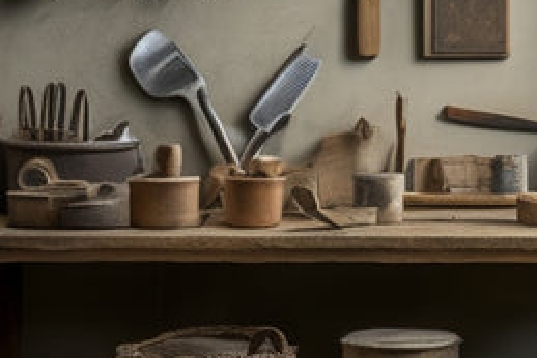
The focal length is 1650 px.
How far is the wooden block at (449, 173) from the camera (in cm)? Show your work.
Endpoints: (406, 173), (492, 173)
True size ≈ 31.6 cm
Size in the image = 492 - 406 = 86 px
Depth = focal length * true size / size in the image = 1650 * 31.6 / 86 = 606.3 cm
